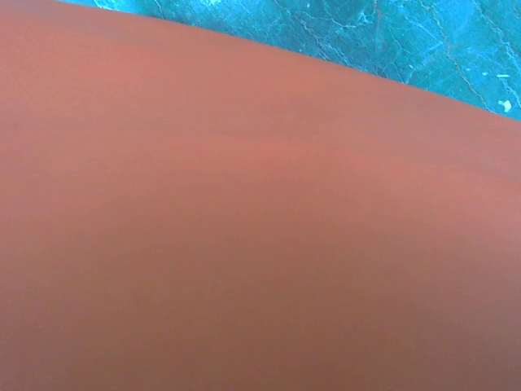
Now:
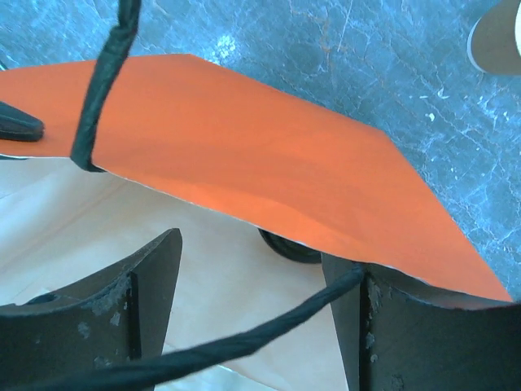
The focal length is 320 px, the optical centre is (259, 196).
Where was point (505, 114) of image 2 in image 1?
out of view
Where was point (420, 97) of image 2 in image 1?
[498, 75]
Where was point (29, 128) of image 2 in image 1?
moved
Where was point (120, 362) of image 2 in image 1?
on the gripper
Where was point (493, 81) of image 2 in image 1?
out of view
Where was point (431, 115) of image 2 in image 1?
[507, 103]
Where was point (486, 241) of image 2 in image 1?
out of view
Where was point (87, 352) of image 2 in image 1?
on the gripper
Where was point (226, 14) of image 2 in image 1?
out of view
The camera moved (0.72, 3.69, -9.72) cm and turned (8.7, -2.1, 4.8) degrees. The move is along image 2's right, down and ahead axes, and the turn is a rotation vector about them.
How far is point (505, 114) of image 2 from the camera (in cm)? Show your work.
Match in image 1: out of view, so can't triangulate
Depth by eye ≈ 33.2 cm
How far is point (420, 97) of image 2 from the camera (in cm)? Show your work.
Match in image 1: (498, 75)
Lens distortion: small
Corrected for the turn = (498, 75) rotated by (-8.7, 2.1, -4.8) degrees = (496, 106)
Disparity in x = 496 − 420 = 76 px
Pixels from centre = 496 − 259 = 237 px
Depth = (focal length × move right − pixels from centre × move ahead) ÷ disparity = (320 × 0.72 − 237 × (-9.72)) ÷ 76 = (230.4 − (-2303.64)) ÷ 76 = 2534.04 ÷ 76 = 33.3 cm
